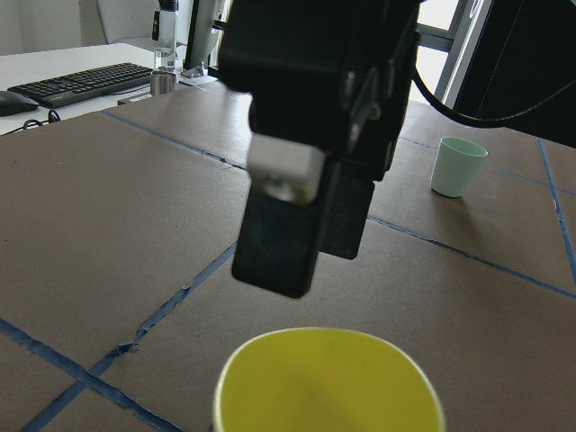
The image puts the spot at (202,171) at a depth of 63 cm.
The spot at (274,152) is at a depth of 12 cm.
Measured in 3D, the distance from the spot at (274,152) to the spot at (57,139) is 63 cm.
Between the spot at (195,274) and the spot at (139,59), the one that lies farther from the camera is the spot at (139,59).
Seen from the camera, the spot at (57,139) lies at a depth of 64 cm.
The spot at (195,274) and the spot at (202,171) sit about 24 cm from each other.
Judging by eye, the spot at (83,398) is 30 cm from the camera.
